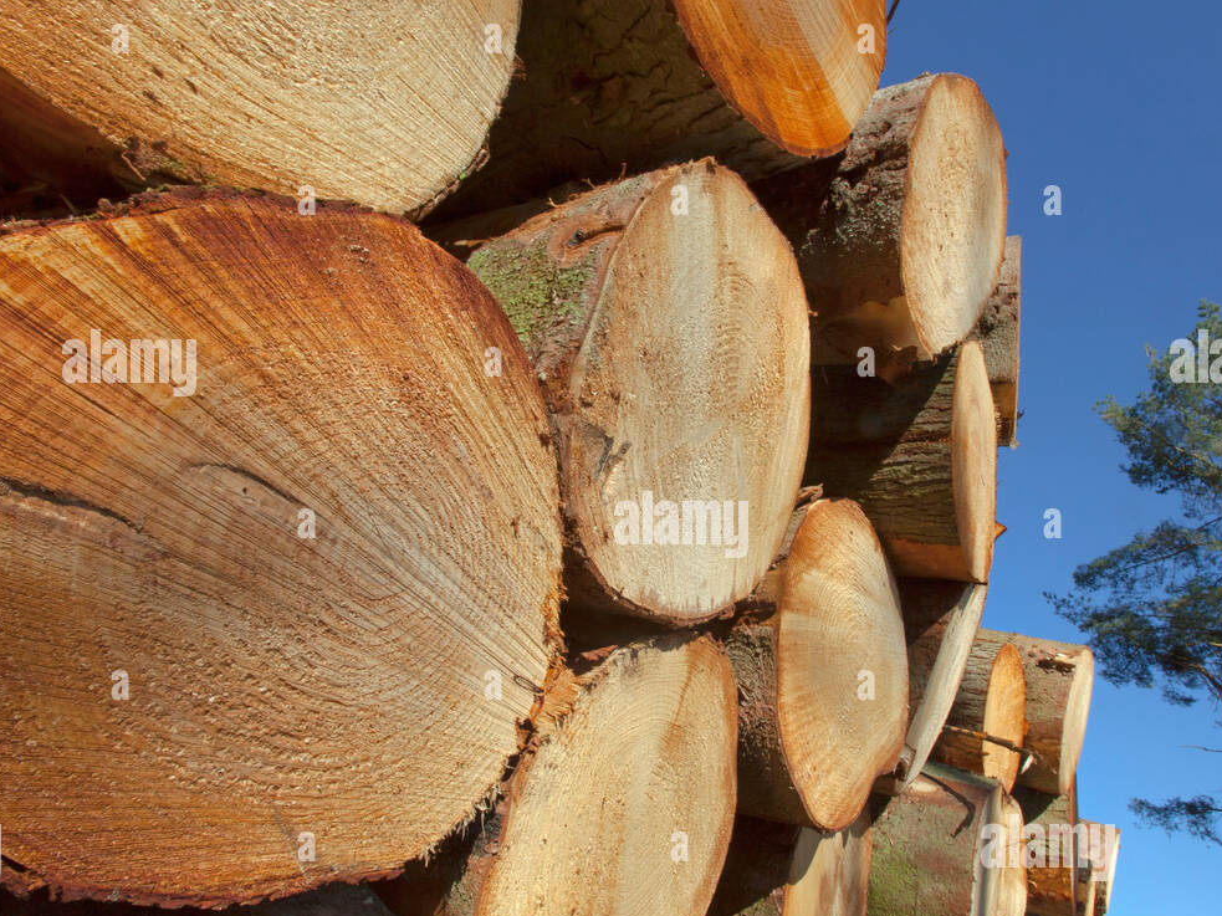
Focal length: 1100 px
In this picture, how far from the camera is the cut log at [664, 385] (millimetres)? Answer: 984 mm
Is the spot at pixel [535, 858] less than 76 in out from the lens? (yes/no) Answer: Yes
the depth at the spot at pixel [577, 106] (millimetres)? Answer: 1038 mm
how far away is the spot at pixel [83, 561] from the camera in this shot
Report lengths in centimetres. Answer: 74.8 cm
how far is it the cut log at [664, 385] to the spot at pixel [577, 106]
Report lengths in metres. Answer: 0.290 m
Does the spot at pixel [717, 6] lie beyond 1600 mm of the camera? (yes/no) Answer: No
